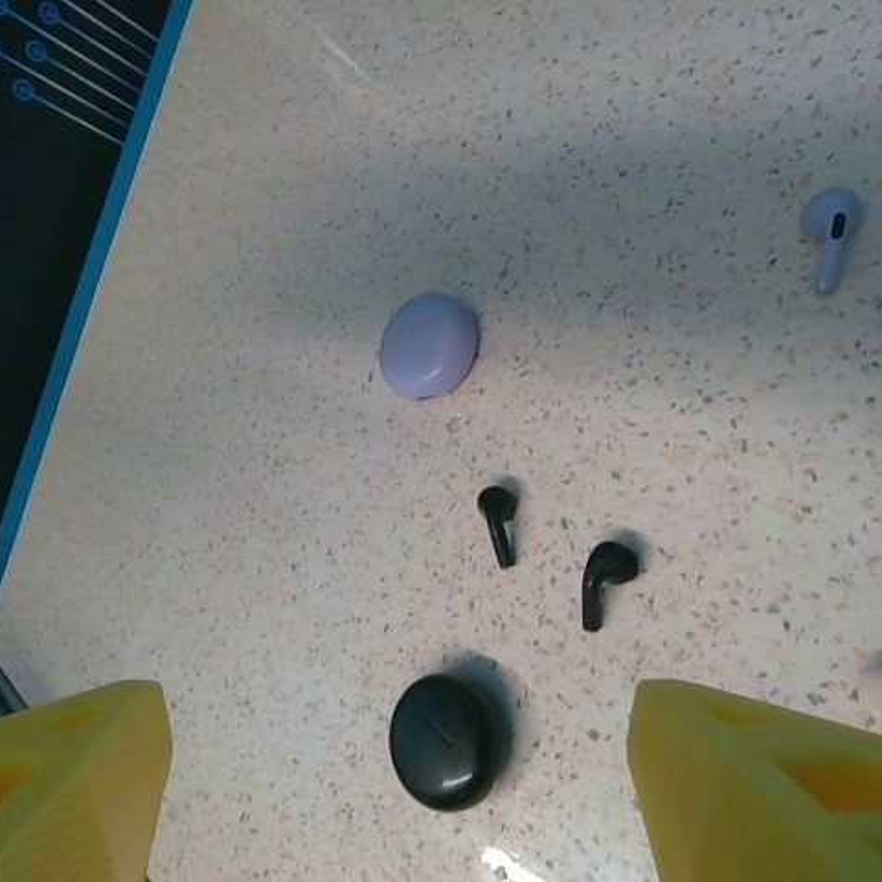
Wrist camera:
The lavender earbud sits 21.8 centimeters from the camera.
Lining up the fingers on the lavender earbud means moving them 13.3 centimeters right and 3.6 centimeters up.
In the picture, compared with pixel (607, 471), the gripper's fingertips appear lower.
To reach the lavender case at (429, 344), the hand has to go right.
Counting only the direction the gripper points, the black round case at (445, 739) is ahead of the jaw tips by 11.8 centimeters.
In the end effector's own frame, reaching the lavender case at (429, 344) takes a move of 1.6 centimeters right, 2.6 centimeters down and 23.5 centimeters forward.
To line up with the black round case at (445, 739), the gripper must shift right.
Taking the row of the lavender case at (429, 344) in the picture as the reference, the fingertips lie below it.
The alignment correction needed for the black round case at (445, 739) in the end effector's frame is 1.9 centimeters right and 13.7 centimeters down.
